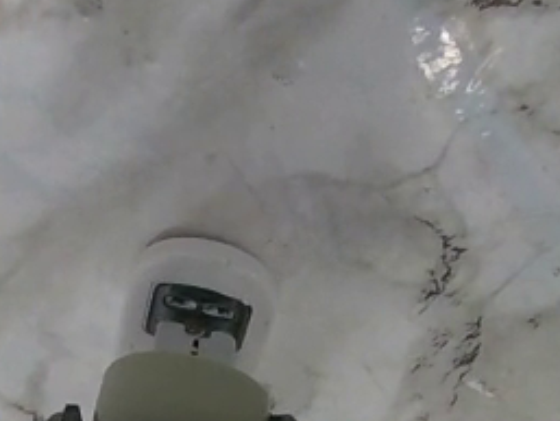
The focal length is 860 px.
point (327, 306) depth estimate: 173 mm
point (114, 190) observed depth: 164 mm
camera range to point (120, 121): 156 mm
point (310, 134) depth from viewpoint: 156 mm
depth of point (314, 245): 167 mm
point (62, 332) depth from viewpoint: 181 mm
point (395, 347) range from camera: 178 mm
